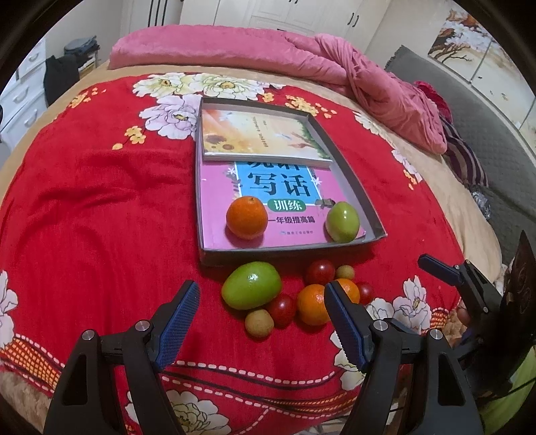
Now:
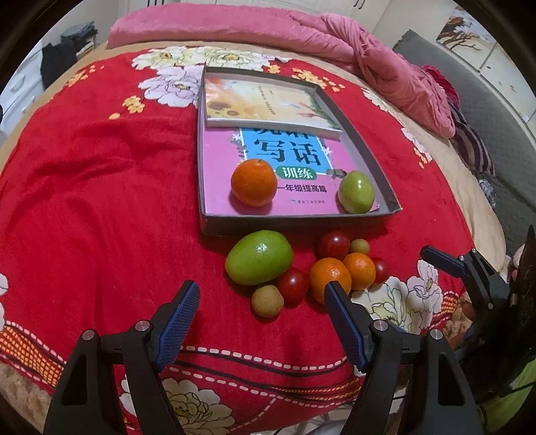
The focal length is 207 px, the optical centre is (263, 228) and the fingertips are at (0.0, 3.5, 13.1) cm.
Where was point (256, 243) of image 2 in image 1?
[249, 273]
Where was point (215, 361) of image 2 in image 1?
[213, 375]
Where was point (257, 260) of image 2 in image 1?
[249, 288]
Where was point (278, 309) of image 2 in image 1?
[268, 330]
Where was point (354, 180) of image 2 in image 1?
[340, 211]
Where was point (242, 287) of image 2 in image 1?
[236, 311]
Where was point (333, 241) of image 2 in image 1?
[319, 269]
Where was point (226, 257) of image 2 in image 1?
[223, 285]
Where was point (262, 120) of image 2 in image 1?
[255, 154]
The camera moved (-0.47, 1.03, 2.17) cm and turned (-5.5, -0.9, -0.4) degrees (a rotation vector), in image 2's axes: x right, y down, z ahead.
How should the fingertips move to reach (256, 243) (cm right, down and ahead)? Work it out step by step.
Same point in image 1: (249, 273)
Lens distortion: small
Corrected for the turn = (249, 273) rotated by (5.5, 0.9, 0.4) degrees = (252, 252)
Parallax in y = 252 − 243 = 9 px, too small to triangulate
Estimated depth ≈ 15.0 cm
Right of the camera = (x − centre x) × depth ÷ focal length = (256 − 263) × 15.0 ÷ 207 = -0.5 cm
Down from the camera = (y − centre y) × depth ÷ focal length = (243 − 228) × 15.0 ÷ 207 = 1.1 cm
Offset = (right, down, depth) − fingertips = (-0.5, 1.1, 15.0) − (0.0, 3.5, 13.1) = (-0.5, -2.4, 1.9) cm
Between the fingers? no
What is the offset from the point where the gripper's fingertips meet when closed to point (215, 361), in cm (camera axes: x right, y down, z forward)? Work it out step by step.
Same point in image 1: (213, 375)
Lens distortion: too large to triangulate
Estimated depth ≈ 13.0 cm
Right of the camera ≈ -3.7 cm
Down from the camera ≈ 10.0 cm
Offset = (right, down, depth) − fingertips = (-3.7, 10.0, 13.0) − (0.0, 3.5, 13.1) = (-3.7, 6.5, -0.1) cm
Between the fingers? no
